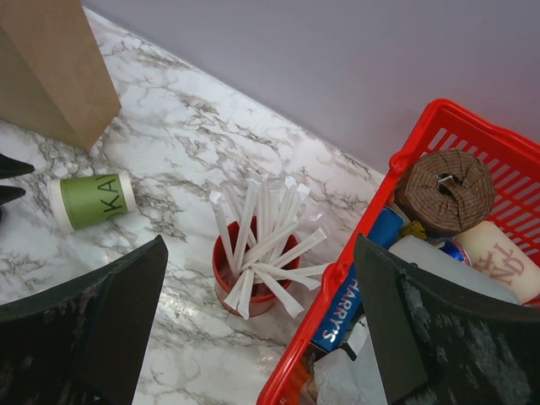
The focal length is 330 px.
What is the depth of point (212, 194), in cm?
37.3
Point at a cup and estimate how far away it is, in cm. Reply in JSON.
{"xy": [83, 202], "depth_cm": 48.3}
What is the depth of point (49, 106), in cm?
49.2
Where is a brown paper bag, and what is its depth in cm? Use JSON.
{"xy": [56, 89], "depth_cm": 47.3}
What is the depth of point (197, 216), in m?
0.576
